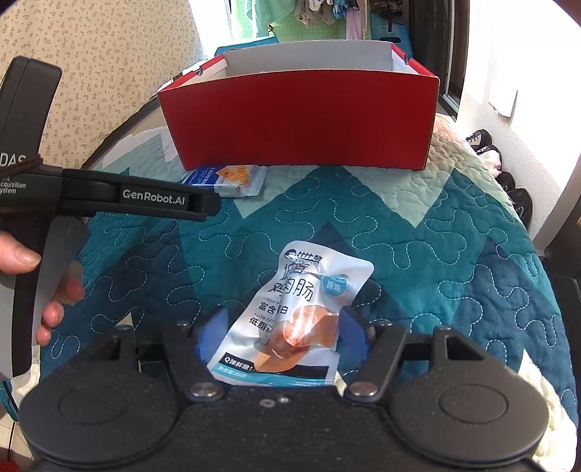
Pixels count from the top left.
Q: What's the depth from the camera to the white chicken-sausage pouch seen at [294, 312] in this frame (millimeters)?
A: 153 millimeters
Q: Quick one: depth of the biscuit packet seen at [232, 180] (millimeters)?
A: 256 millimeters
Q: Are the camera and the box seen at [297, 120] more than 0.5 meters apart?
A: No
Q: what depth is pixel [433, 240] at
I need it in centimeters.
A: 19.7 centimeters
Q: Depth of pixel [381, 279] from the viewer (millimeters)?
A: 181 millimeters
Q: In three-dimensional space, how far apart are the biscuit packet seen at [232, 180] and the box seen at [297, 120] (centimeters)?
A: 8.6 centimeters
